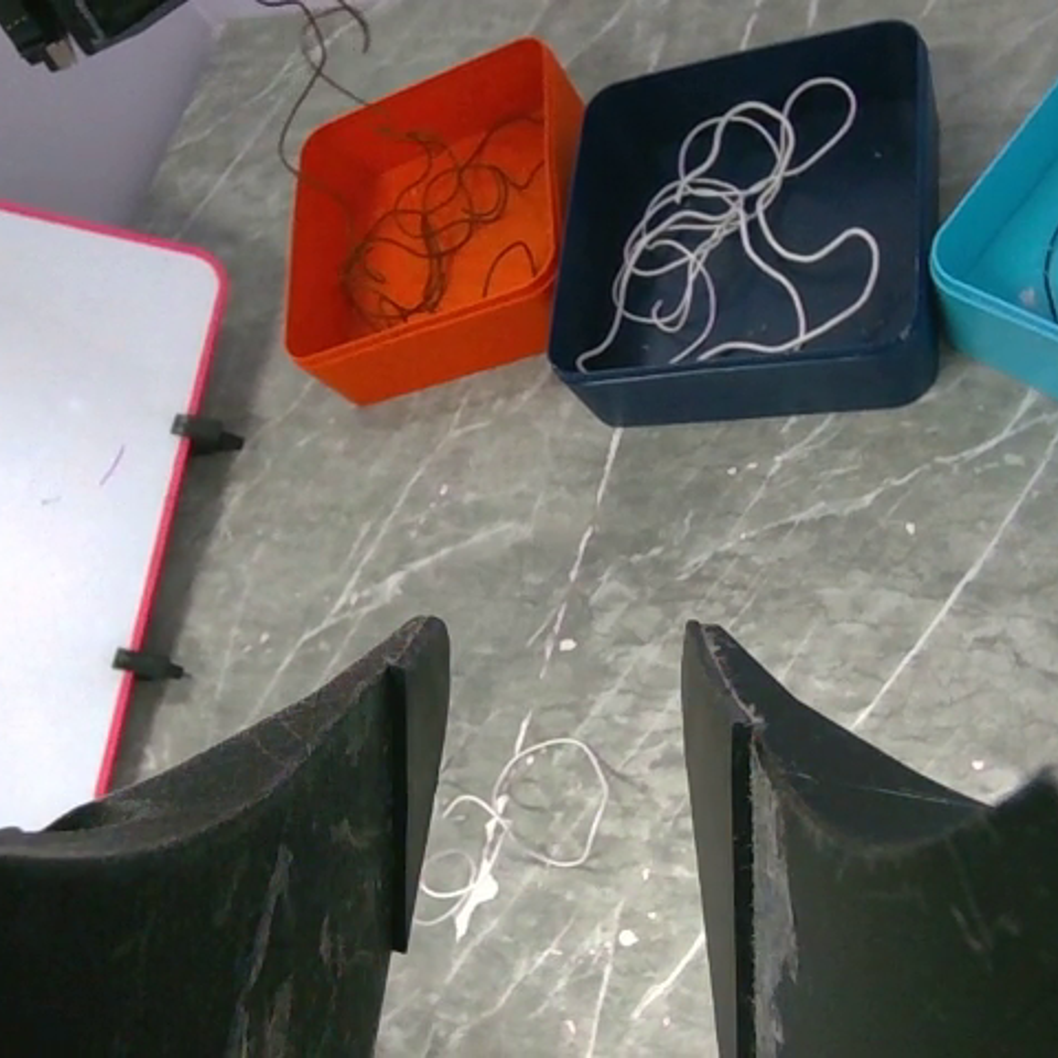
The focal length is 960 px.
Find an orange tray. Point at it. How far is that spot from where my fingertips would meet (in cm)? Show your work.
Where the fingertips would meet: pixel (564, 644), depth ≈ 14.9 cm
Orange tray: pixel (437, 166), depth ≈ 64.5 cm
Forward = object depth - fingertip depth = 64.5 - 14.9 = 49.6 cm
Right of the fingertips ≈ -10.5 cm
Down from the fingertips ≈ -26.0 cm
Straight-line distance = √(forward² + right² + down²) = √(49.6² + (-10.5)² + (-26.0)²) = 57.0 cm
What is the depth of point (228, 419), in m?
0.65
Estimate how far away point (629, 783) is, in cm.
45.3
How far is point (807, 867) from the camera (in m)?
0.06
